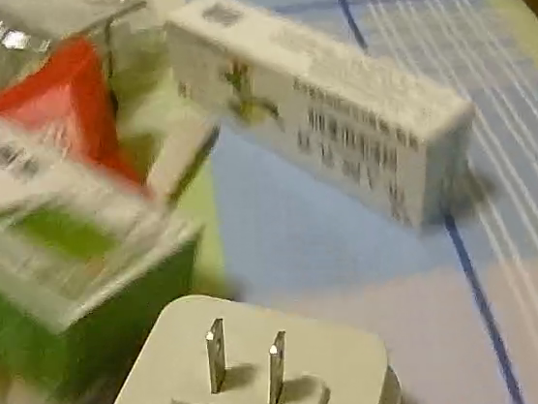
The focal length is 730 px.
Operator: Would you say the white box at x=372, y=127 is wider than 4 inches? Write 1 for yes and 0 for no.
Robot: 0
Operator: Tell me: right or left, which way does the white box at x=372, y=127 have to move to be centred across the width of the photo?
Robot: left
